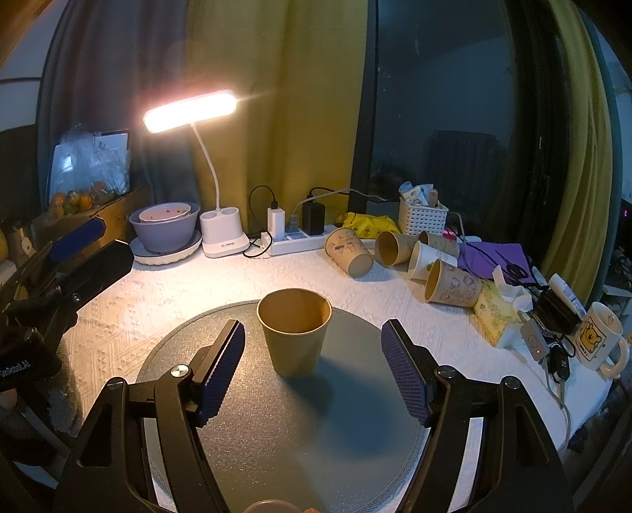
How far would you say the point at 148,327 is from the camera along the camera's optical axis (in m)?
0.280

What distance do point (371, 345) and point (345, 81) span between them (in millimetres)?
508

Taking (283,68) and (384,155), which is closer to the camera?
(283,68)

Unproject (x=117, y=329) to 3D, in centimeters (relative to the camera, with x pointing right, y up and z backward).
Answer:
(-28.8, -10.2, -26.1)

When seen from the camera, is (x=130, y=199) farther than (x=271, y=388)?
Yes

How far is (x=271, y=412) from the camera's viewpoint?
200mm

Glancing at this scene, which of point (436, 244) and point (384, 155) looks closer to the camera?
point (436, 244)

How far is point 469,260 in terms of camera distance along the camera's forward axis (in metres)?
0.455

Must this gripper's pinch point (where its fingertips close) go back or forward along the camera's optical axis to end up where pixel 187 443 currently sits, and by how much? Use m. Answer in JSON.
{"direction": "back", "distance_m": 0.086}

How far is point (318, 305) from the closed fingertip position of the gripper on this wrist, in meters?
0.123

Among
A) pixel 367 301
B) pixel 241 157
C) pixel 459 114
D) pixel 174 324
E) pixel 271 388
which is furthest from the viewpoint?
pixel 459 114

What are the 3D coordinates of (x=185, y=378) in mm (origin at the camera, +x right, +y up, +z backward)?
(-44, -41, -69)

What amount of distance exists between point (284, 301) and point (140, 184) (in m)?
0.526

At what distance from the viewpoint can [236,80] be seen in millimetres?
378

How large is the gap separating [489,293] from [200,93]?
0.656 m

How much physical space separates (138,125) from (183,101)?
279 millimetres

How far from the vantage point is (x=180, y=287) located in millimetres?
375

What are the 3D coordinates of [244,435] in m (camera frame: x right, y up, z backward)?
(-0.064, -0.160, -0.175)

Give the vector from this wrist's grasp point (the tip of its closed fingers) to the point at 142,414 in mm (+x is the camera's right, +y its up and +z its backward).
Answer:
(-63, -19, 71)

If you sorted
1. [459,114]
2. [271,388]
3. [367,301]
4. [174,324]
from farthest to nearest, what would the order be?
1. [459,114]
2. [367,301]
3. [174,324]
4. [271,388]

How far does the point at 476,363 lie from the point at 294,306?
25.5cm

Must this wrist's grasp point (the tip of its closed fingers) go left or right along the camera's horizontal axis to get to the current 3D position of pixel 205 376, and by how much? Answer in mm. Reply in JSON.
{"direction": "left", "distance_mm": 39}

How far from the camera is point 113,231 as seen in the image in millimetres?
377

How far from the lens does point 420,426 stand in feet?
0.605

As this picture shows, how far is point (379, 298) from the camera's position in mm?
388

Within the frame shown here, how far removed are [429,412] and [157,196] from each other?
2.214ft

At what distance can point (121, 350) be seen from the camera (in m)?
0.232
